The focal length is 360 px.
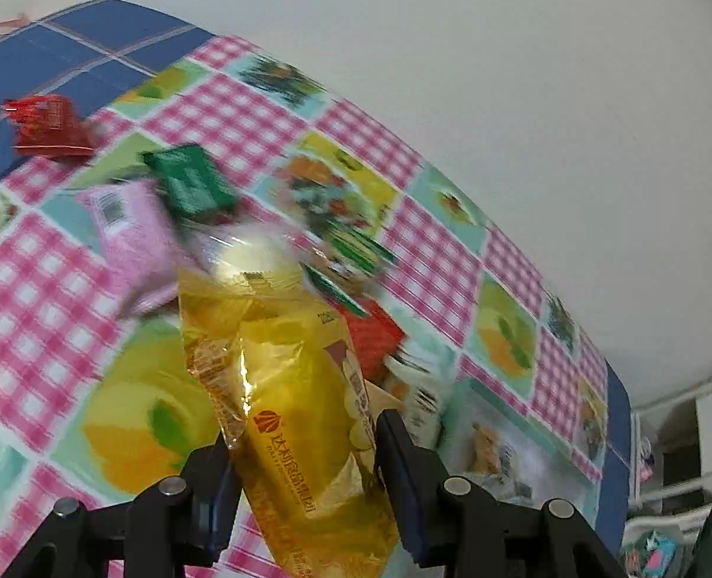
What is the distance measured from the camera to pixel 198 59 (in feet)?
1.065

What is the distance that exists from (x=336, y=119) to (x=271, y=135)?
0.090 m

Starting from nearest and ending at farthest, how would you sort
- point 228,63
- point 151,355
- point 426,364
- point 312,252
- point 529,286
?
point 151,355, point 312,252, point 426,364, point 228,63, point 529,286

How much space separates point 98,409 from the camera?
0.529 feet

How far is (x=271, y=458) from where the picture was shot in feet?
0.271

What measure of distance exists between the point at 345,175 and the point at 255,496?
31.9 centimetres

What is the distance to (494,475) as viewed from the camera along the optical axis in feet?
0.844

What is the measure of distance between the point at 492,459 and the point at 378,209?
0.256 meters

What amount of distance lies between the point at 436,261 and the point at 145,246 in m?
0.278

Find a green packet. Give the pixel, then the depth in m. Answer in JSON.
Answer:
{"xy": [192, 181], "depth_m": 0.237}

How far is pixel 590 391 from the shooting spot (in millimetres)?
472

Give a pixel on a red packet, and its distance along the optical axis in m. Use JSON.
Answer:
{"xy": [47, 125], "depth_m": 0.178}

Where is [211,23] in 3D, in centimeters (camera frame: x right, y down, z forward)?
(-18.3, -38.0, 37.5)

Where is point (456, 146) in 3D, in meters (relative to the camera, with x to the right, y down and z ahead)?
(0.129, -0.180, 0.419)

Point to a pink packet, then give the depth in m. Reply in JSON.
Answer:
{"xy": [136, 240], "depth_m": 0.186}

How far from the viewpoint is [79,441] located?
0.480ft

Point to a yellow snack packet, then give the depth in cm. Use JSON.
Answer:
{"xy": [295, 411], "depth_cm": 8.4}

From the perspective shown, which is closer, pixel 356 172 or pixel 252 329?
pixel 252 329

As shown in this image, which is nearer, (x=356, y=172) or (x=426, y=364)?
(x=426, y=364)

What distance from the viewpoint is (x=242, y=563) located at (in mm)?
163

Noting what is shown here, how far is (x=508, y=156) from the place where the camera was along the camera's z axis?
40.6cm
